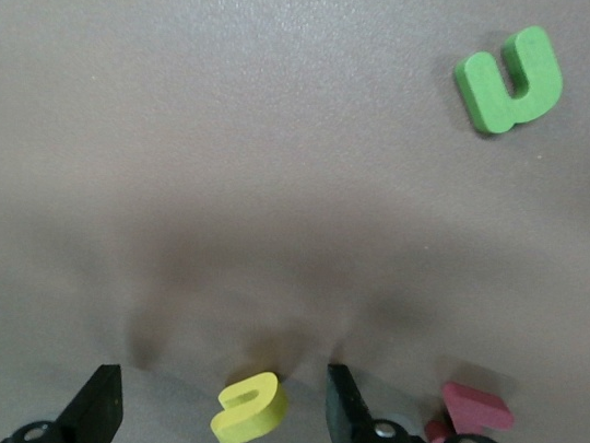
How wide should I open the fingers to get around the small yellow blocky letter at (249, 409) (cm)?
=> 2.7cm.
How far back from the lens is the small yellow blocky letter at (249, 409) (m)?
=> 0.134m.
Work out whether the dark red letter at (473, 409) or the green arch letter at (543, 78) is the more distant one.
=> The dark red letter.
